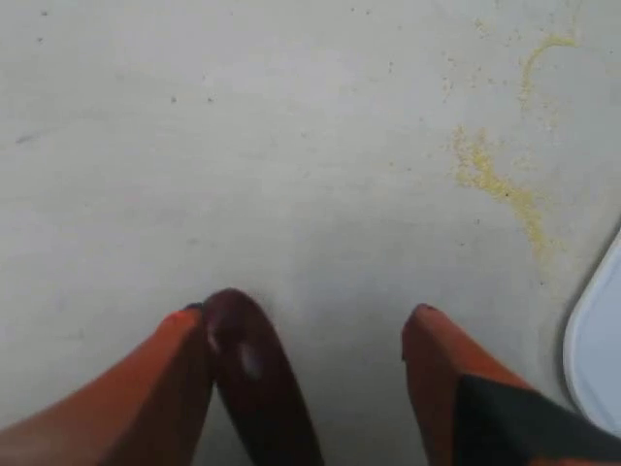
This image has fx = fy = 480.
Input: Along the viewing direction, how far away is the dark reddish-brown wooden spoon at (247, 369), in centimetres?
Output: 11.7 cm.
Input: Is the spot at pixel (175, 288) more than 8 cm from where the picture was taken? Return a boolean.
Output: True
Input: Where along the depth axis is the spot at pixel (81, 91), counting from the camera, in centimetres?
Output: 14.2 cm.
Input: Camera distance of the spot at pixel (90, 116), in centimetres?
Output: 14.3 cm.
